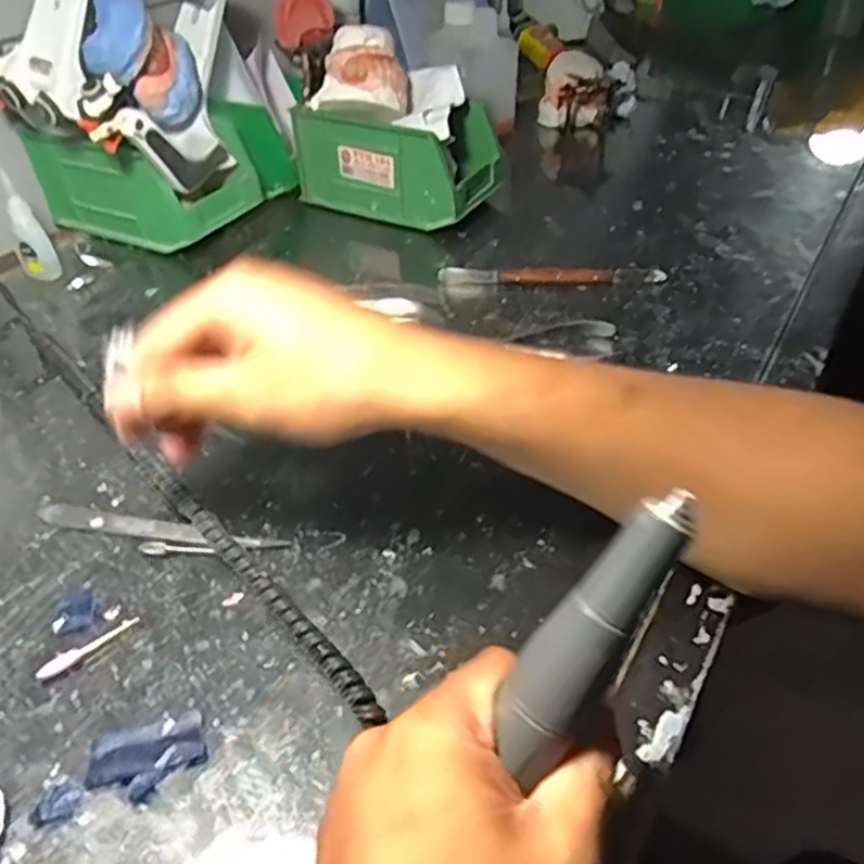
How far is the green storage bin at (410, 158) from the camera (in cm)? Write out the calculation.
Edges: (297, 171), (502, 166)
True size parallel to the image plane ≈ 18.9 cm
Size in pixels = √((502 − 297)² + (171 − 166)²) = 205 px
Focal length ≈ 720 px
Depth = focal length × true size ÷ size in pixels = 720 × 18.9 ÷ 205 = 66.4 cm
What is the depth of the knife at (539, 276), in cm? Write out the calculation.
Edges: (438, 276), (667, 276)
True size parallel to the image plane ≈ 18.0 cm
Size in pixels = 667 − 438 = 229 px
Depth = focal length × true size ÷ size in pixels = 720 × 18.0 ÷ 229 = 56.6 cm
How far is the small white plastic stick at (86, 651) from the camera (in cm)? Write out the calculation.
Edges: (35, 679), (138, 617)
True size parallel to the image plane ≈ 5.4 cm
Size in pixels = √((138 − 35)² + (679 − 617)²) = 120 px
Depth = focal length × true size ÷ size in pixels = 720 × 5.4 ÷ 120 = 32.4 cm
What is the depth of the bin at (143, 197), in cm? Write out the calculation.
Edges: (44, 195), (294, 162)
True size parallel to the image plane ≈ 22.7 cm
Size in pixels = √((294 − 44)² + (195 − 162)²) = 252 px
Depth = focal length × true size ÷ size in pixels = 720 × 22.7 ÷ 252 = 64.9 cm
